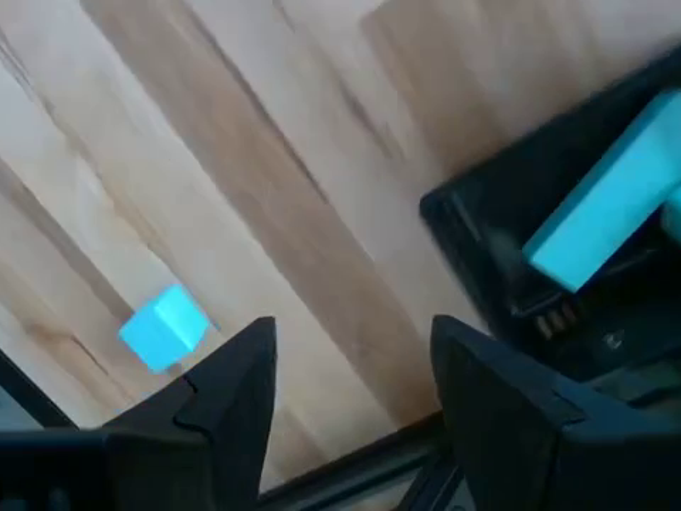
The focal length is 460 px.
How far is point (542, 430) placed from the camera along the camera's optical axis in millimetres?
63

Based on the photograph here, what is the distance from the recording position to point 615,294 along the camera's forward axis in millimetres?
240

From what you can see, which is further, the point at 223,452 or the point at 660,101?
the point at 660,101

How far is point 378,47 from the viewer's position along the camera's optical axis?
0.212 meters

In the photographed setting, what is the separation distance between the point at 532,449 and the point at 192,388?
50mm

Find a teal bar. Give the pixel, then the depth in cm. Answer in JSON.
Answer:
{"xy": [632, 185], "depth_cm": 21.0}

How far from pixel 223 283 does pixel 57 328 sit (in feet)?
0.372

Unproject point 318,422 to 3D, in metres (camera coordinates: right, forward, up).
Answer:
(-0.014, 0.293, -0.107)

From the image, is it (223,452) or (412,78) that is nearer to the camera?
(223,452)

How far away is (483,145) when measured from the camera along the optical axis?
22.7 centimetres

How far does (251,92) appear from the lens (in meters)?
0.221

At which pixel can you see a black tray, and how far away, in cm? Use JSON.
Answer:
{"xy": [590, 307], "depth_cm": 24.4}

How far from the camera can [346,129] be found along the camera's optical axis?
0.742ft

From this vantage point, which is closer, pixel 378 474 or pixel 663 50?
pixel 663 50

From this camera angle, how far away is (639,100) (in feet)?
0.695

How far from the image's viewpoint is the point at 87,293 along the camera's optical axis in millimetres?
264

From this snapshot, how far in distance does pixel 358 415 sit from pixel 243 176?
0.164 m

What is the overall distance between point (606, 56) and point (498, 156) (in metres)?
0.062

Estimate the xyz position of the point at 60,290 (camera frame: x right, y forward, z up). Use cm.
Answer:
(-16.8, 26.3, -2.1)
